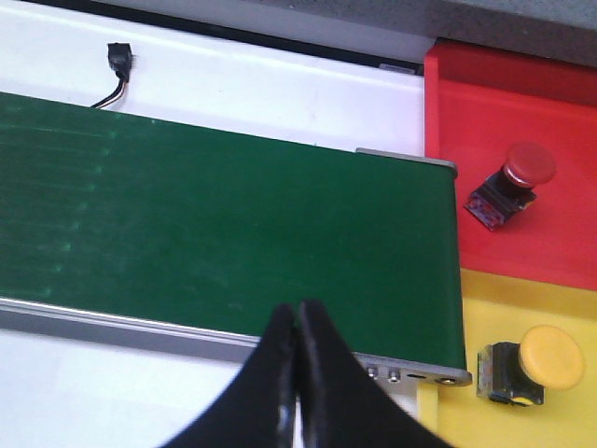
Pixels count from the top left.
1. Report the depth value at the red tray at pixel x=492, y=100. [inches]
The estimated depth of the red tray from the camera is 19.1 in.
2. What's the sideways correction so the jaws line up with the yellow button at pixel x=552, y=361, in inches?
Centering the tool tip on the yellow button at pixel x=552, y=361 calls for a sideways translation of 5.8 in to the right.
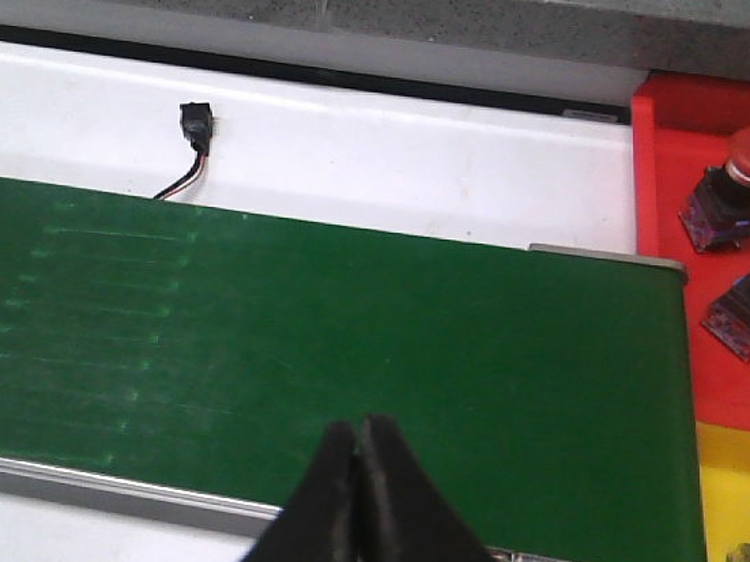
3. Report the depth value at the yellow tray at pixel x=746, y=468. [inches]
The estimated depth of the yellow tray at pixel x=746, y=468 from the camera is 13.5 in.
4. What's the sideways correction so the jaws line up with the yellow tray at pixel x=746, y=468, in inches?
Centering the tool tip on the yellow tray at pixel x=746, y=468 calls for a sideways translation of 7.6 in to the right.
